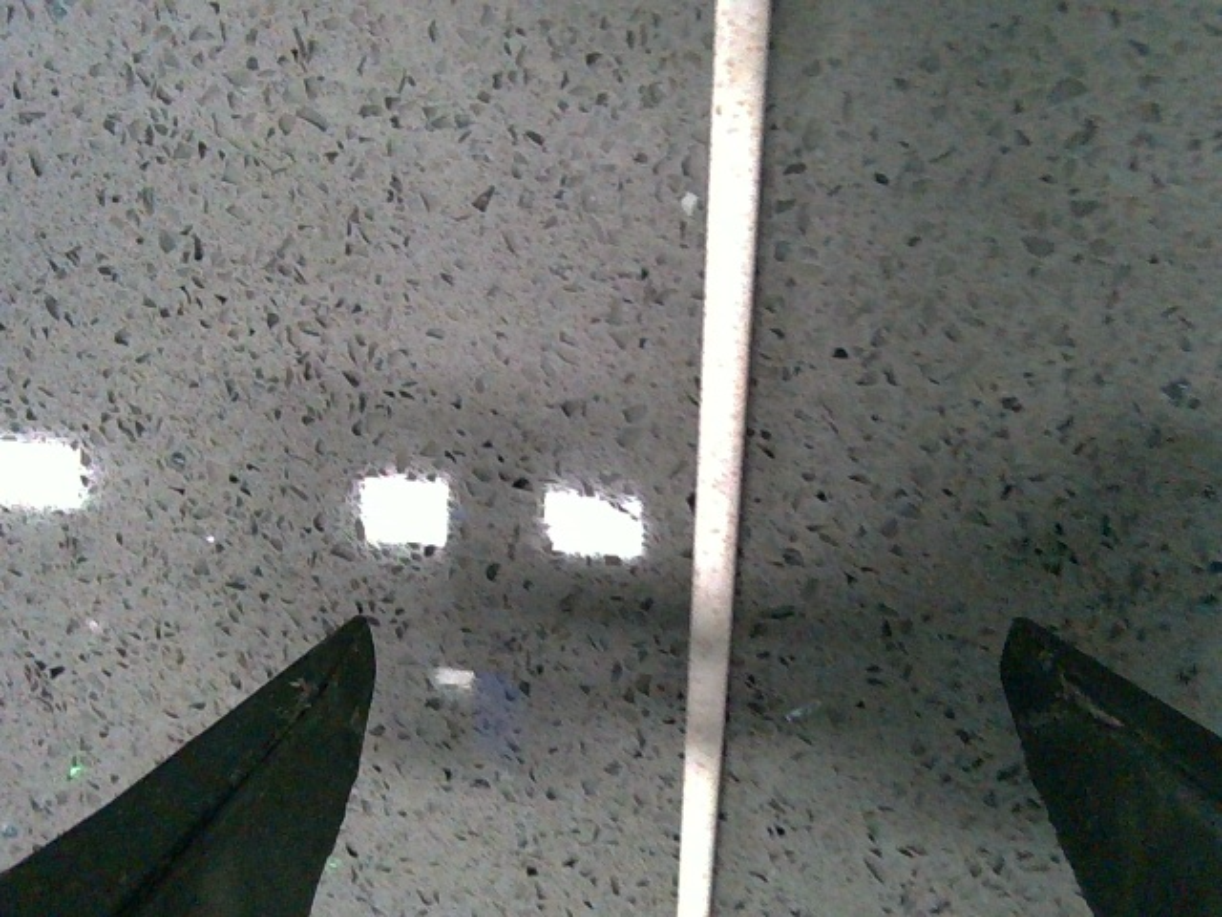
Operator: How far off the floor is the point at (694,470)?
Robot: 0.0 in
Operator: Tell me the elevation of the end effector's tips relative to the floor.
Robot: 0.6 in
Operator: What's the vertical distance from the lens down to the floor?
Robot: 4.3 in
